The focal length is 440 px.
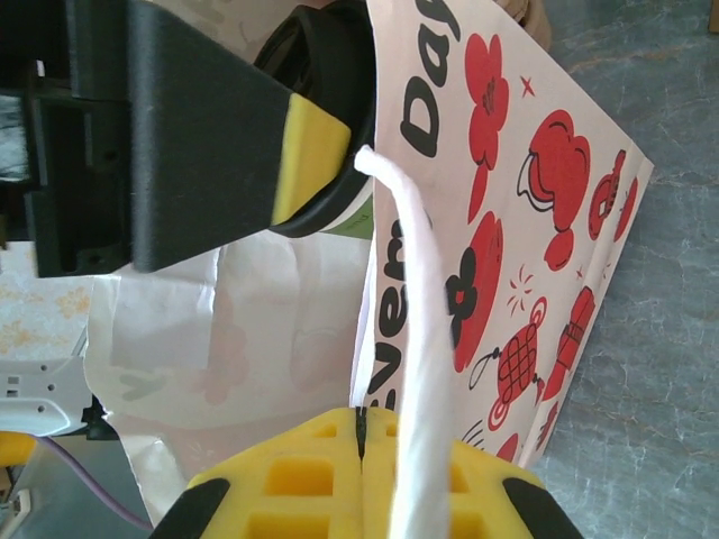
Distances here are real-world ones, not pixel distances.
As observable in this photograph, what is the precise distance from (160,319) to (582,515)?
0.949 feet

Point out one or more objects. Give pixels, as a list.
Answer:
- bag (528, 236)

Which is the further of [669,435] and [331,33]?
[669,435]

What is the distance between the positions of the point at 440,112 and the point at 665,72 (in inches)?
11.50

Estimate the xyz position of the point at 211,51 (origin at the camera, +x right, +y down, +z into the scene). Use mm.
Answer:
(-31, -44, 90)

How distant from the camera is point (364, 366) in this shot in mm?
102

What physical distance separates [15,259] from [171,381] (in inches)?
23.55

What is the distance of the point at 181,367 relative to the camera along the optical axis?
0.652 ft

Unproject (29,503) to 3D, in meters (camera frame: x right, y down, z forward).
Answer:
(-0.532, 0.379, 0.695)

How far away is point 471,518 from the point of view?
0.057 metres

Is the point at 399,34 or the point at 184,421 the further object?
the point at 184,421

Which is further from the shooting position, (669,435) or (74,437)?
(74,437)

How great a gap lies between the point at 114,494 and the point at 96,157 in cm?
66.5

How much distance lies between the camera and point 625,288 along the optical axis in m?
0.301

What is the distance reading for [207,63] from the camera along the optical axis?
9.1 centimetres

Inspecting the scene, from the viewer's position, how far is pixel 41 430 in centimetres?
38.3

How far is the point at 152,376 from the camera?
190 millimetres

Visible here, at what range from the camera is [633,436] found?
28.1 centimetres
